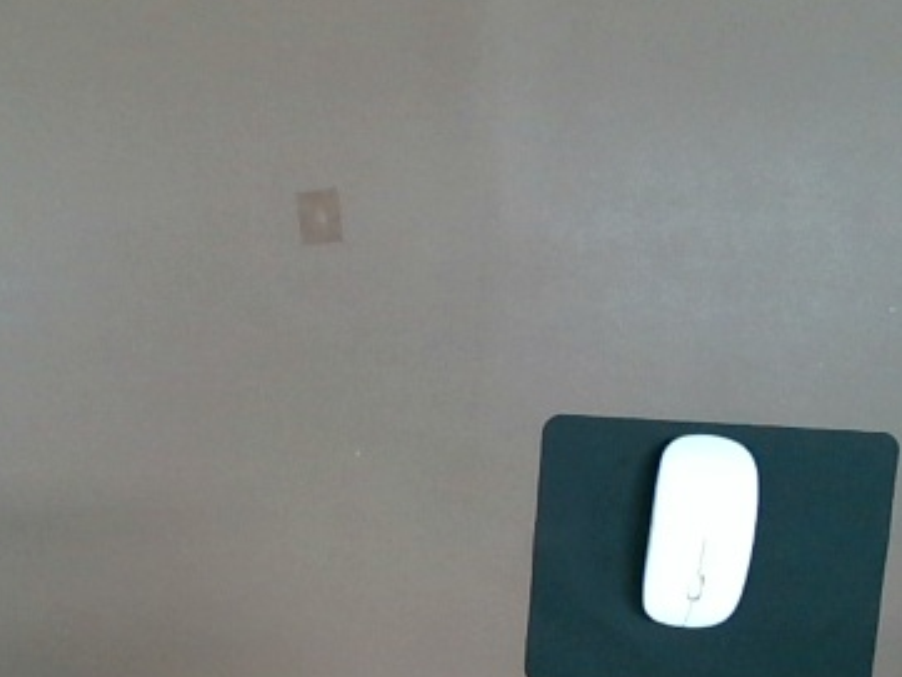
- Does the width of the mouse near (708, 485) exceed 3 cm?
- yes
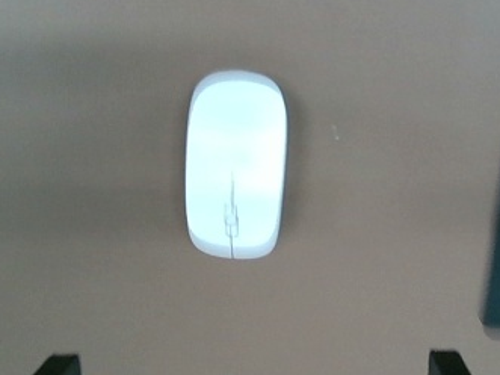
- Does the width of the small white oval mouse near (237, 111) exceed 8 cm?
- no
